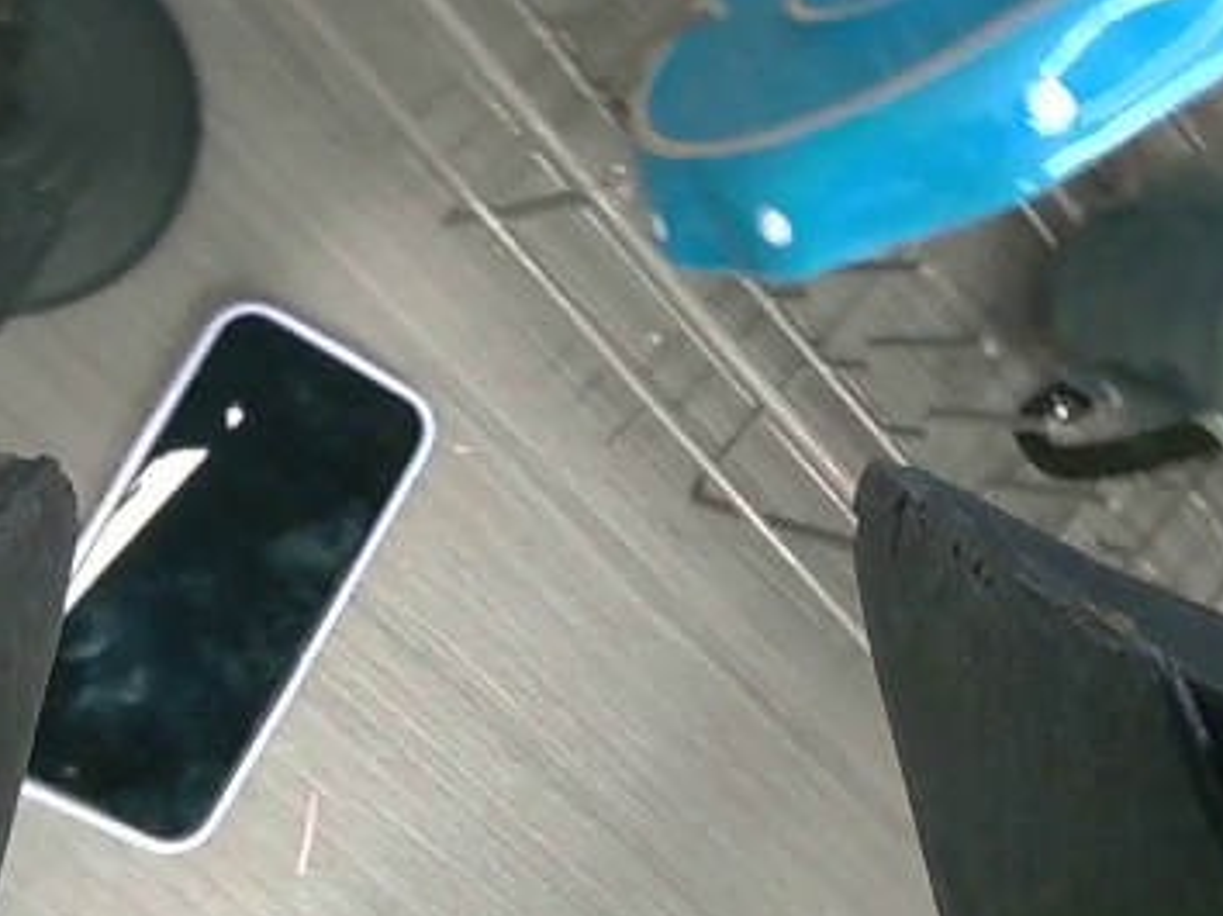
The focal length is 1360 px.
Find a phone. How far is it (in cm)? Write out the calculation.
Location: (229, 540)
Endpoints: (72, 814), (340, 346)
Span in the image = sqrt((340 - 72)**2 + (814 - 346)**2) = 539 px
Actual span ~ 15.1 cm
Distance = focal length * actual span / span in the image = 1360 * 15.1 / 539 = 38.1 cm
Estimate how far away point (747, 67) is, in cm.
30.8
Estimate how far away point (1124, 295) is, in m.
0.399
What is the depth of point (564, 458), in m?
0.430
